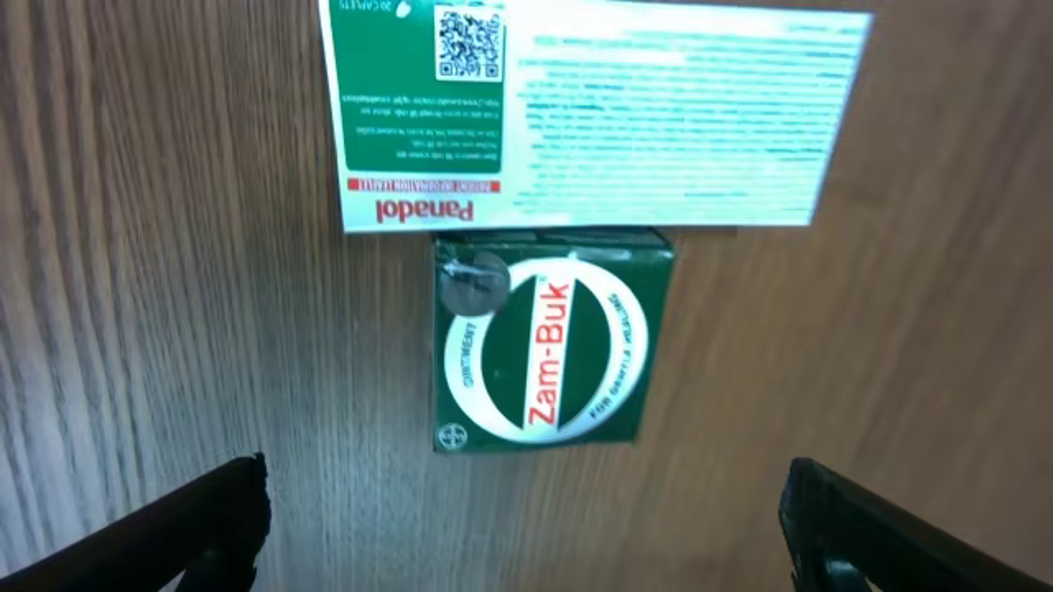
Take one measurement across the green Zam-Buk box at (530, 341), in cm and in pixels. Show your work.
Real size ≈ 6.1 cm
Edge pixels: (436, 341), (657, 341)
Size in pixels = 657 − 436 = 221 px
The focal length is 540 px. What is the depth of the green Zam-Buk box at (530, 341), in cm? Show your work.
Depth = focal length × real size / size in pixels = 540 × 6.1 / 221 = 14.9 cm
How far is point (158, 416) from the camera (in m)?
0.158
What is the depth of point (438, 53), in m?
0.108
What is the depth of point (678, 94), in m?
0.122
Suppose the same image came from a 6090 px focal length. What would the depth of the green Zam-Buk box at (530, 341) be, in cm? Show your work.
Depth = focal length × real size / size in pixels = 6090 × 6.1 / 221 = 168.1 cm
